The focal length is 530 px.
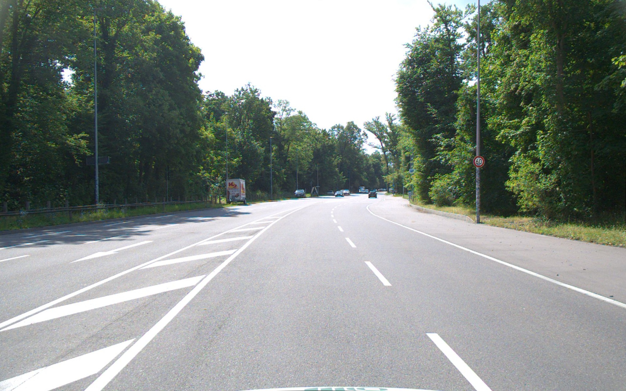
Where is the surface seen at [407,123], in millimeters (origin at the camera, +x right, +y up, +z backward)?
(8859, 6562, -52235)

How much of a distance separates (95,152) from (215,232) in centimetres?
1694

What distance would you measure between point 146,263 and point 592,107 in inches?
885

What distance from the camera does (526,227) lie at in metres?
22.8

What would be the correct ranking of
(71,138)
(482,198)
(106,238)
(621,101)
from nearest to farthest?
(106,238), (621,101), (71,138), (482,198)

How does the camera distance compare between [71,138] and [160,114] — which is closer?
[71,138]

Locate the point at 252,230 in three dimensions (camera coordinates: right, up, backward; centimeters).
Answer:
(-250, -139, -2001)

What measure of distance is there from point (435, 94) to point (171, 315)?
148ft

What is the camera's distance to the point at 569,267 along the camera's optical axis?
1104 centimetres

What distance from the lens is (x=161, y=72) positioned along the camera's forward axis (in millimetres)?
38803

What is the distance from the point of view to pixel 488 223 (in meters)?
26.6

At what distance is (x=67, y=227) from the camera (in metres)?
22.4

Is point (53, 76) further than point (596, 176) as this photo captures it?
Yes

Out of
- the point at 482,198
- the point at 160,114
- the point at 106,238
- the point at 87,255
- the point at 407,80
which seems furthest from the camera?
the point at 407,80

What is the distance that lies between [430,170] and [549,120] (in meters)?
28.5

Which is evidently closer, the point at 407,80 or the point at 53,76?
the point at 53,76

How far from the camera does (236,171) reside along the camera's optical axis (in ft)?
249

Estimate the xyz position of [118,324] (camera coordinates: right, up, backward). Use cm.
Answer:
(-227, -143, -600)

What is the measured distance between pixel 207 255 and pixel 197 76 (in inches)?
1680

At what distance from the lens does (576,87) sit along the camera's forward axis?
77.7 ft

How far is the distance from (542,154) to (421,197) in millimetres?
30342

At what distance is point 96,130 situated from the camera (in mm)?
32319

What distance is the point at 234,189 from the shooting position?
172ft
